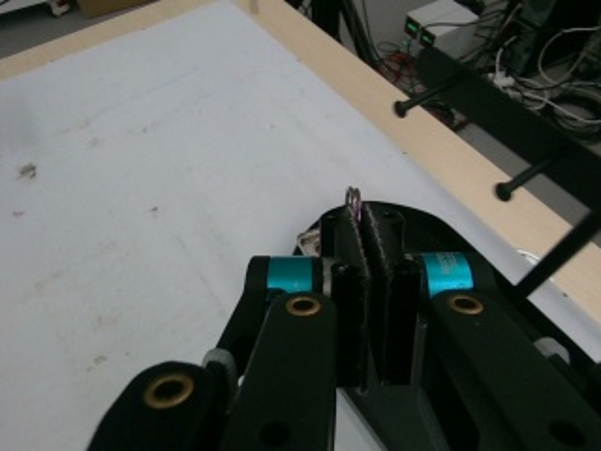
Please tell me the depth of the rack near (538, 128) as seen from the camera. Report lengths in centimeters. 18.8 cm
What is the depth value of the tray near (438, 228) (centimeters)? 35.7 cm
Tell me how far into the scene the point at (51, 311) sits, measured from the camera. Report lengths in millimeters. 354 mm
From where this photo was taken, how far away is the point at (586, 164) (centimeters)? 17.6 cm
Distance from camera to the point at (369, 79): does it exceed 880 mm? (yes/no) no
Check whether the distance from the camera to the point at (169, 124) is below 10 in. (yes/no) no
